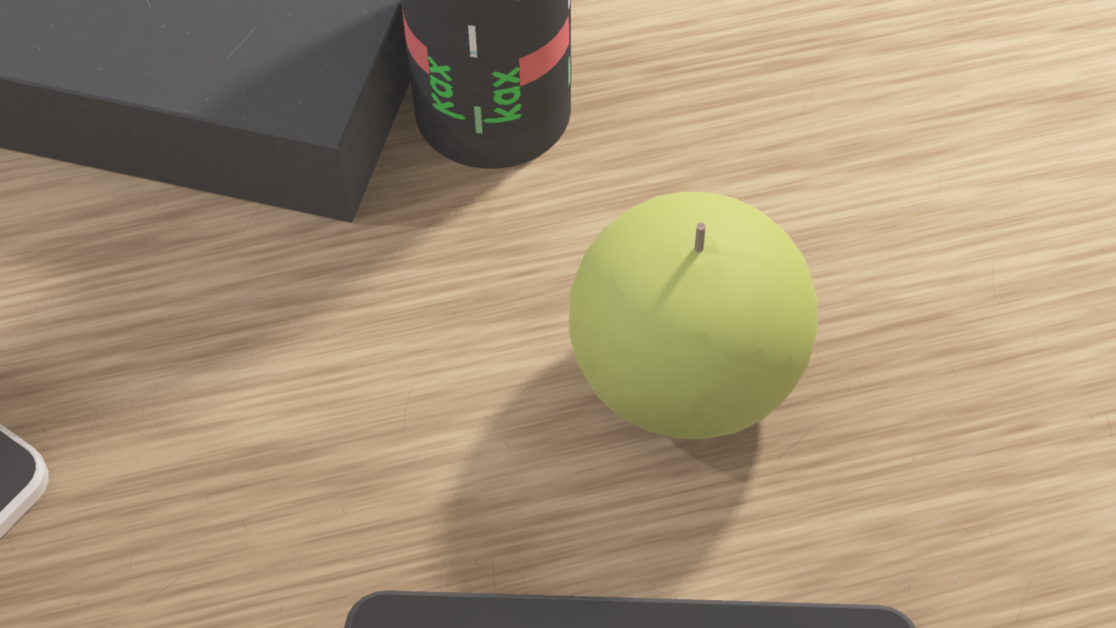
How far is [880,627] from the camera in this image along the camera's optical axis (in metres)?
0.482

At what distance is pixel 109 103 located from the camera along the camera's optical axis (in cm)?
55.0

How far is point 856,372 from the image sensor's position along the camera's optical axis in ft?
1.761

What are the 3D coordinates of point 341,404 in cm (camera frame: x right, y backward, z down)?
(-6.4, -53.2, 2.7)

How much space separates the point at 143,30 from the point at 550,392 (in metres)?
0.173

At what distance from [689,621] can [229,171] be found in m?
0.204

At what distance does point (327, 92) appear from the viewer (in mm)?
549

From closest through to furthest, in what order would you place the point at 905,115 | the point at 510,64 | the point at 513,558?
the point at 513,558
the point at 510,64
the point at 905,115

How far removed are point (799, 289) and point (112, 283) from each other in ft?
0.704

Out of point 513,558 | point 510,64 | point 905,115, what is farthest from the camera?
point 905,115

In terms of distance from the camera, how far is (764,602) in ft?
1.601

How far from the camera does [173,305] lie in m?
0.552

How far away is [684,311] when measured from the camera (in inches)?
18.74

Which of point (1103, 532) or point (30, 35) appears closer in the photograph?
point (1103, 532)

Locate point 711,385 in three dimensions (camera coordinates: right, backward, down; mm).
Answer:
(41, -480, 19)

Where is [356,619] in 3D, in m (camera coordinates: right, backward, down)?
(-0.054, -0.485, 0.082)

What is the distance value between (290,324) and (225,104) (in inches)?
2.75

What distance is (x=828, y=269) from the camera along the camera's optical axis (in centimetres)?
55.8

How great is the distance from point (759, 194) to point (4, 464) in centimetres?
24.4

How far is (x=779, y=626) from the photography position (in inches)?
19.01

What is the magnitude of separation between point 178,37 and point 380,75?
64 mm

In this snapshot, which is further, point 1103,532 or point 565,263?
point 565,263
